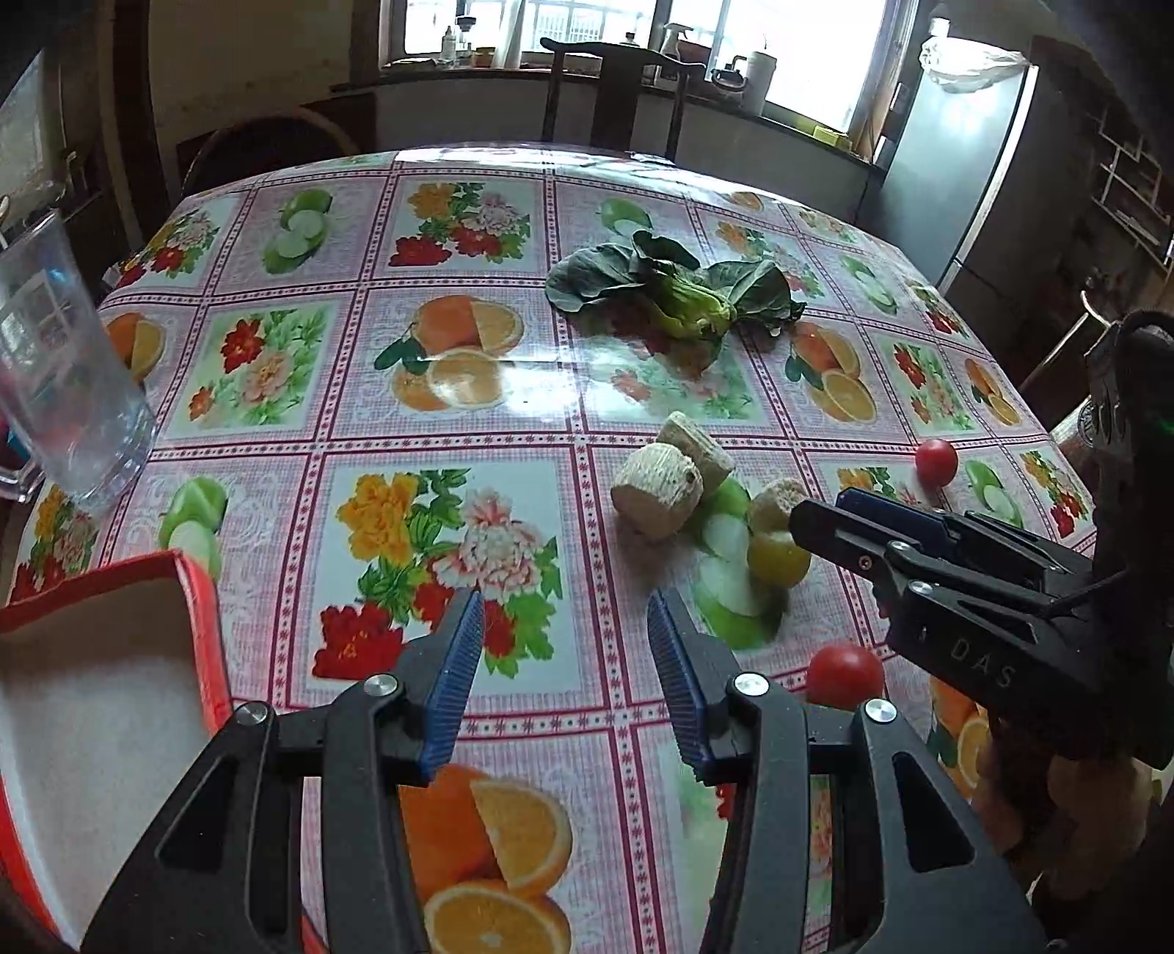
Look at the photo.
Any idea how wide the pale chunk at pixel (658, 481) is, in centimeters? 3 centimeters
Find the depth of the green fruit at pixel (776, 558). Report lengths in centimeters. 17 centimeters
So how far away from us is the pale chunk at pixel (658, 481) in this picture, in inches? 6 inches
